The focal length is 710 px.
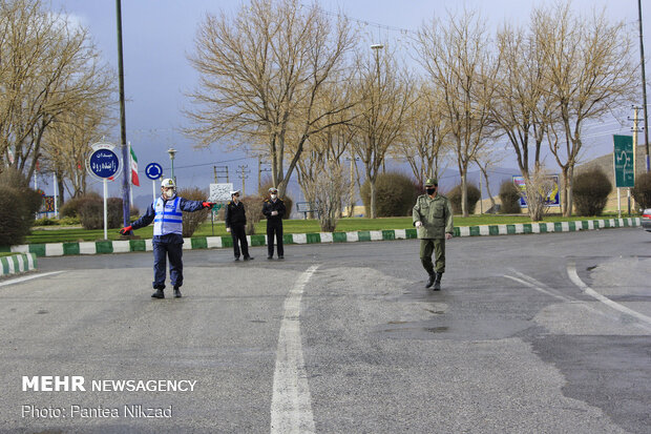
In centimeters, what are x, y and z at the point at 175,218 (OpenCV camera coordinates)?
(-215, 2, 1014)

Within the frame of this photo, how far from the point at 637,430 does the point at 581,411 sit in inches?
16.3

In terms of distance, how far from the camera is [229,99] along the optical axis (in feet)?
117

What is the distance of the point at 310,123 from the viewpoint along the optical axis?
37.2 m

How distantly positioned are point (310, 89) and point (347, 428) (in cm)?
3496

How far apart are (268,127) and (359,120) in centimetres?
852

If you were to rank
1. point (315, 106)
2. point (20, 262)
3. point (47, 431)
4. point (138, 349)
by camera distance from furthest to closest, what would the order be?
point (315, 106), point (20, 262), point (138, 349), point (47, 431)

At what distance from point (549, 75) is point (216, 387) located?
1547 inches

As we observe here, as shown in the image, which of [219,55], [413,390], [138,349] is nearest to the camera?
[413,390]

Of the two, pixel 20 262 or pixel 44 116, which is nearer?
pixel 20 262

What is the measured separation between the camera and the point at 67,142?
5175cm

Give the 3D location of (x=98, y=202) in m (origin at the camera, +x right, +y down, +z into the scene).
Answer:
(-10.81, -0.70, 33.62)

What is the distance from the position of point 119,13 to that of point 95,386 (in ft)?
68.2

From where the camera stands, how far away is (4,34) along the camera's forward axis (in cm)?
2872

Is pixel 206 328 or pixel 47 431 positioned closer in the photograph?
pixel 47 431

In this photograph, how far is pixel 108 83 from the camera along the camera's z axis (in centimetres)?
3209

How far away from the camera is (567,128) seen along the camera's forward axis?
40719 mm

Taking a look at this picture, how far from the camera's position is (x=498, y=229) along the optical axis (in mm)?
29141

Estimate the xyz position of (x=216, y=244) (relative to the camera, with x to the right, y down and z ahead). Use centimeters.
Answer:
(-353, 89, 2295)

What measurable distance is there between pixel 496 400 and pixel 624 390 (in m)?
0.93

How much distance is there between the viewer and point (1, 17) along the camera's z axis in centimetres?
2905

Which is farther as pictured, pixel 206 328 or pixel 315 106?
pixel 315 106

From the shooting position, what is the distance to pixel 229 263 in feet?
52.9
